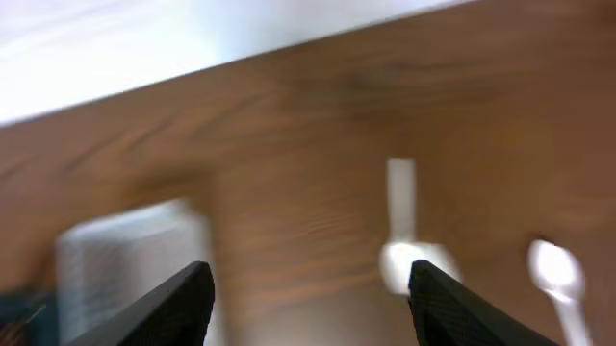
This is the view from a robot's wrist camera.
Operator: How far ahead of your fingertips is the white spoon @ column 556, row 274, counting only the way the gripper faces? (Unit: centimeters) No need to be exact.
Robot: 21 cm
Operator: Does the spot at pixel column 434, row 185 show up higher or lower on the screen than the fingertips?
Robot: higher
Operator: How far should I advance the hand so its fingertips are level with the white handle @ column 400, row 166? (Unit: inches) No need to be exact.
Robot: 12 in
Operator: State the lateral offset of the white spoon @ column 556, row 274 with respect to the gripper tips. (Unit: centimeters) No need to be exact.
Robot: right: 29 cm
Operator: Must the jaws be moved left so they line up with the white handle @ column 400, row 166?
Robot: no
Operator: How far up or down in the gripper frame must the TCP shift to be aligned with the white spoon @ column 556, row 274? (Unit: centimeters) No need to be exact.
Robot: down: 19 cm
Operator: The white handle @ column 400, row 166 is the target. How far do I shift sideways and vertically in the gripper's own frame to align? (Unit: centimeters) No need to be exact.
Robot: right: 12 cm; down: 9 cm
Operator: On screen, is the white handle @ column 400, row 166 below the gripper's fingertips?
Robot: no
